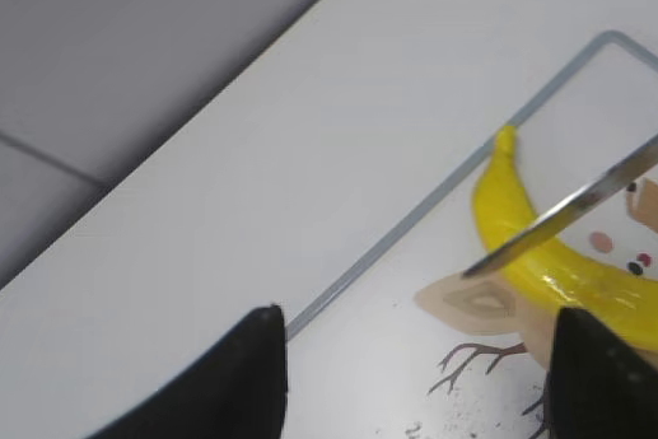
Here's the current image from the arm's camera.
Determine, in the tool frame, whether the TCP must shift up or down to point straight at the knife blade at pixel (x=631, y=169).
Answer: down
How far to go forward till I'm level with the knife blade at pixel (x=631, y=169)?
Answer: approximately 24.0 centimeters
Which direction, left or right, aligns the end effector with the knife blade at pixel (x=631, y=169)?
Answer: right
